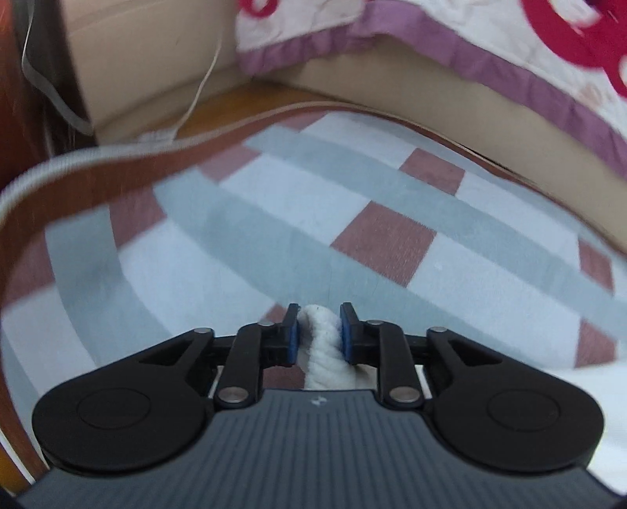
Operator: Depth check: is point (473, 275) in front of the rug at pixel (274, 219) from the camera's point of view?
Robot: yep
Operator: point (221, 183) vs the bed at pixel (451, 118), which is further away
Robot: the bed at pixel (451, 118)
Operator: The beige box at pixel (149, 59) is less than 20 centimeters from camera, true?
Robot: nope
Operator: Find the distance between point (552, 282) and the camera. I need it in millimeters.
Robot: It's roughly 204 millimeters from the lens.
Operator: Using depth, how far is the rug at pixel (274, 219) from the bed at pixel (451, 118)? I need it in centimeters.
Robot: It comes to 26.6 centimeters.
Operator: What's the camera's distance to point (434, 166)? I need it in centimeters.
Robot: Estimated at 29.9 centimeters.
